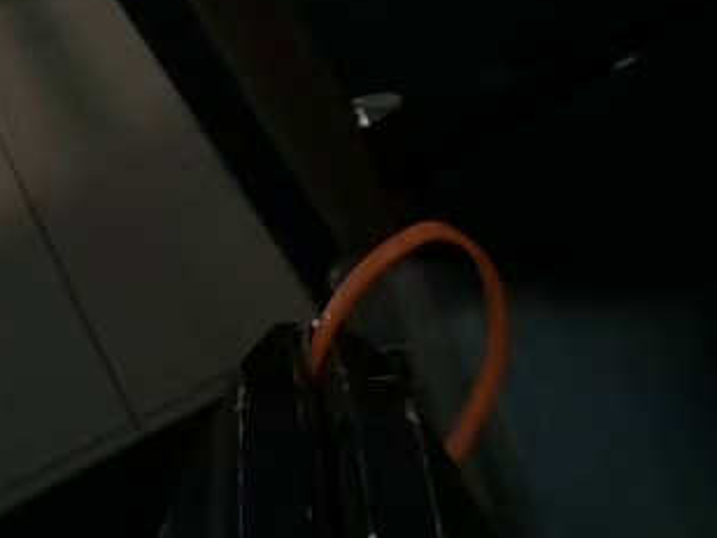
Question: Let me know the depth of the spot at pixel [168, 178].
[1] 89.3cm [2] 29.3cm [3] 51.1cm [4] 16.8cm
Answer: [1] 89.3cm

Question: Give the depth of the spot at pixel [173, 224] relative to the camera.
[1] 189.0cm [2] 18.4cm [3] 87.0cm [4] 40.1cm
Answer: [3] 87.0cm

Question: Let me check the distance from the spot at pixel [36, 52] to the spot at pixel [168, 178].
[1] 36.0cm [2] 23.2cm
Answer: [2] 23.2cm

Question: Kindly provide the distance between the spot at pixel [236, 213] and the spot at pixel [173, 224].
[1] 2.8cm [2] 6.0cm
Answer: [2] 6.0cm

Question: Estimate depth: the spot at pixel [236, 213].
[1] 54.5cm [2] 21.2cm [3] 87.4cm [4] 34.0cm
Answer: [3] 87.4cm

